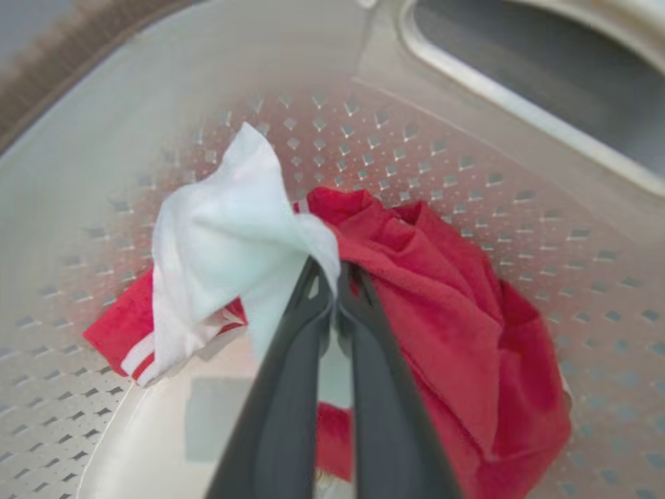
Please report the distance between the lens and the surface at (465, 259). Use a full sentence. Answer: The camera sees the surface at (465, 259) at a depth of 0.172 m.
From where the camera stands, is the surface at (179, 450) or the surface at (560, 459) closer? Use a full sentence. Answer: Looking at the surface at (179, 450) and the surface at (560, 459), what sits nearer the lens is the surface at (560, 459).
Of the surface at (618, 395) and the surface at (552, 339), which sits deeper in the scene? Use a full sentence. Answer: Of the surface at (618, 395) and the surface at (552, 339), the more remote from the camera is the surface at (552, 339).
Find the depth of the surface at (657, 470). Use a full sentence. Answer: The camera's distance to the surface at (657, 470) comes out to 0.128 m.
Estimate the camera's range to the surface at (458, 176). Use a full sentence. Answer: The surface at (458, 176) is at a depth of 0.147 m.
